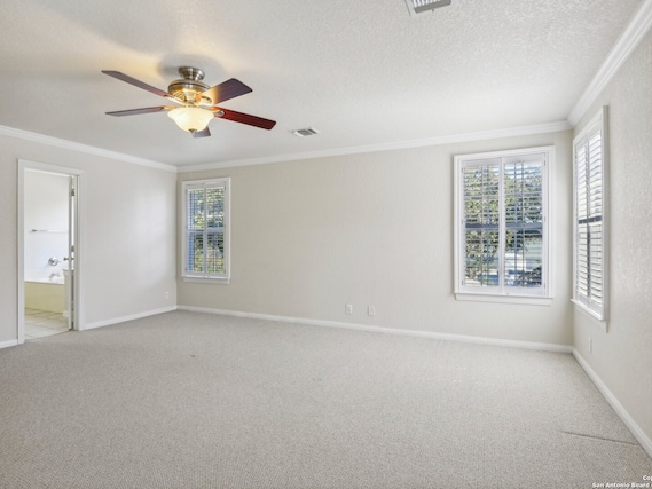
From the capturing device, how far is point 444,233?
4726 millimetres

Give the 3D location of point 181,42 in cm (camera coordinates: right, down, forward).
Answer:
(-96, -134, 248)

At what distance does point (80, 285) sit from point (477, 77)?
5410mm

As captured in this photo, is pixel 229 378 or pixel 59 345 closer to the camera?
pixel 229 378

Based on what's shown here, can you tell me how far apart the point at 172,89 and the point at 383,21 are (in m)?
1.62

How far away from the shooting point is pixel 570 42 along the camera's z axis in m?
2.52

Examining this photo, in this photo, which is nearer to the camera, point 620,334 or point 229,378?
point 620,334

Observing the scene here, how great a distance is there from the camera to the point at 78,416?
265cm

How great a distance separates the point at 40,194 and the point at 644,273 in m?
9.47

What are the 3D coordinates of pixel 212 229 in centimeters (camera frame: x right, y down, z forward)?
(-193, -25, 636)

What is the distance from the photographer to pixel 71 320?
5.22 metres

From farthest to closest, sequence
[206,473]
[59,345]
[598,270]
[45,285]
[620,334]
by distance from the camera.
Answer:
[45,285]
[59,345]
[598,270]
[620,334]
[206,473]

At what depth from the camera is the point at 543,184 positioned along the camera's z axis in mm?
4247

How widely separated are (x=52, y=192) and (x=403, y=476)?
8691 millimetres

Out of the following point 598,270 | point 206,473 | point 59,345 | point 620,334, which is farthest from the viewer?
point 59,345

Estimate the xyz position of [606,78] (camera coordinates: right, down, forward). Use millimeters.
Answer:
(2167, -1283, 2905)

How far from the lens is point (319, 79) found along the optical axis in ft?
10.1

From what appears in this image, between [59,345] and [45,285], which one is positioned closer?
[59,345]

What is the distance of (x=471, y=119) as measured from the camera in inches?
160

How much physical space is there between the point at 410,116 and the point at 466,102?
0.59 metres

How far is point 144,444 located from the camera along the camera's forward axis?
2280mm

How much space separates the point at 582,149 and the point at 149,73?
4.00 m

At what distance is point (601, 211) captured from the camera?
314 centimetres
